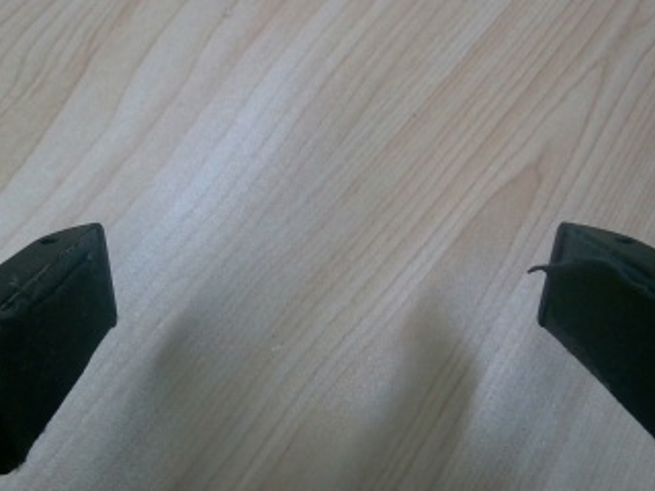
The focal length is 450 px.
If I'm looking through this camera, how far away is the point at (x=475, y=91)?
14.8 centimeters.
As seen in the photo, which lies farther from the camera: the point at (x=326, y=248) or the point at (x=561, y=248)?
The point at (x=326, y=248).
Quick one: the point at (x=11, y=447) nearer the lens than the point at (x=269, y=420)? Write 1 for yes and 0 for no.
1
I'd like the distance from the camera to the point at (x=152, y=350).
10.8 centimeters.
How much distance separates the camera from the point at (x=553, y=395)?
11.4 centimeters.
